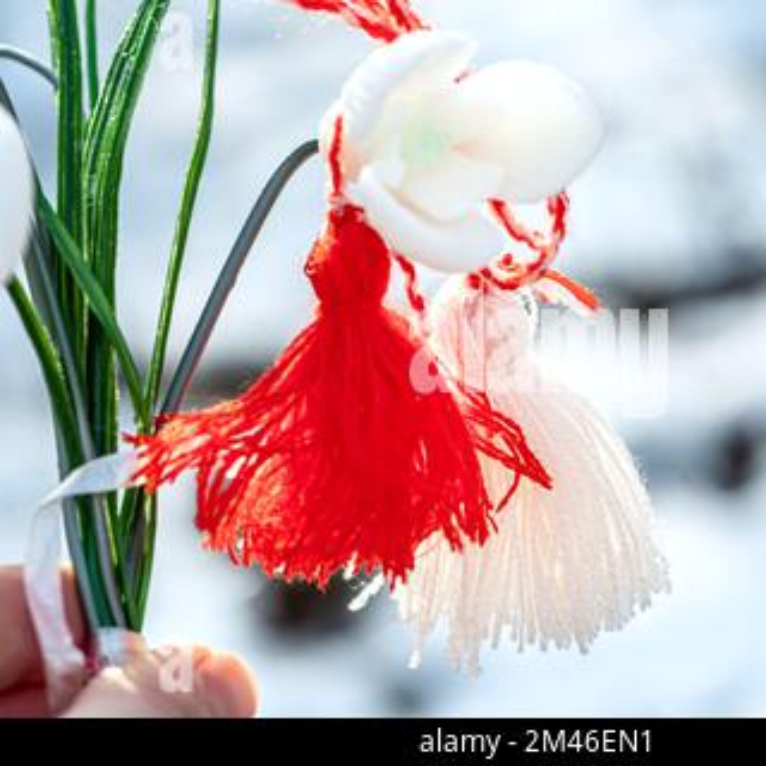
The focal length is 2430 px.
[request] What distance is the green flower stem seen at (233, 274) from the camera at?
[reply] About 0.218 meters.
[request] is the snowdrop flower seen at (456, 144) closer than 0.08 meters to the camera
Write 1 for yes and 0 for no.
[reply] 0
